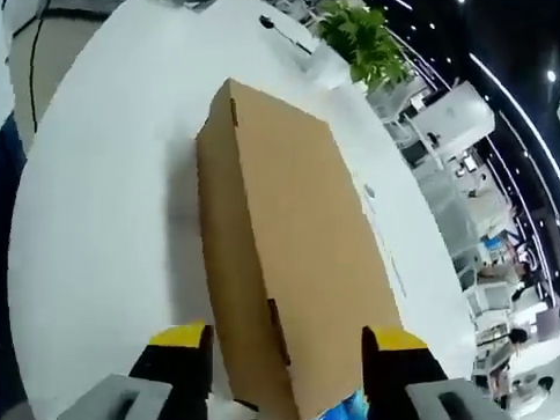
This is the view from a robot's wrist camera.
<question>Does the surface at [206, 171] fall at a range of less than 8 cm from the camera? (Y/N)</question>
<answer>N</answer>
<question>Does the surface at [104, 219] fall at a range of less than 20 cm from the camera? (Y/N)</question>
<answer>Y</answer>
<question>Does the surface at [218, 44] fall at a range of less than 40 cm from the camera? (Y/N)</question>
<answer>Y</answer>
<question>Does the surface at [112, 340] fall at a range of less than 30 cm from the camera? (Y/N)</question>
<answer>Y</answer>
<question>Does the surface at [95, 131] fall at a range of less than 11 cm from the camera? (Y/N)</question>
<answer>N</answer>
